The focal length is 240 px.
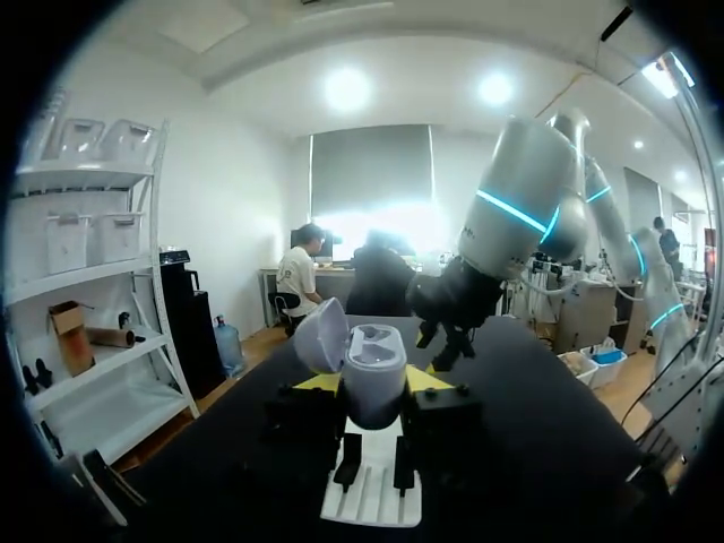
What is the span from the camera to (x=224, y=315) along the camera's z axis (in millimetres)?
1934

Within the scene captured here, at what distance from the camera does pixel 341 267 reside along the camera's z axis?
244.9 cm

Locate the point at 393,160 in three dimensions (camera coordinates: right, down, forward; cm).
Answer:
(25.2, -144.3, 269.0)

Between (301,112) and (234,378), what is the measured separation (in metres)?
2.750

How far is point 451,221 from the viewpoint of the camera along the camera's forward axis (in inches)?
106.62

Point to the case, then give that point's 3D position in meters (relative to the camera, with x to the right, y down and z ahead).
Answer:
(375, 376), at (0.001, 0.037, 0.085)

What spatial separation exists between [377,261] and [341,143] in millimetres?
1880

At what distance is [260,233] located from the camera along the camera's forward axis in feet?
7.994

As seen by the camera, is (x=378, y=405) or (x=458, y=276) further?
(x=458, y=276)

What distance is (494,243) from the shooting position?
0.228 metres

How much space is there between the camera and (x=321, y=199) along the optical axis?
2.923 metres

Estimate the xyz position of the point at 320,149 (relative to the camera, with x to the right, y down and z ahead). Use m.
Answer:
(-0.696, -1.700, 2.817)

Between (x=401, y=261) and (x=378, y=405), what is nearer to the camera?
(x=378, y=405)

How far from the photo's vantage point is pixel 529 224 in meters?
0.204

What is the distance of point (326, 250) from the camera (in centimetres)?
274.2

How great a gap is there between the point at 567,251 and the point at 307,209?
10.098ft

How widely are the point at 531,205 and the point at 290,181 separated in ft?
10.580

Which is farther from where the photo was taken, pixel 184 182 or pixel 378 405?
pixel 184 182
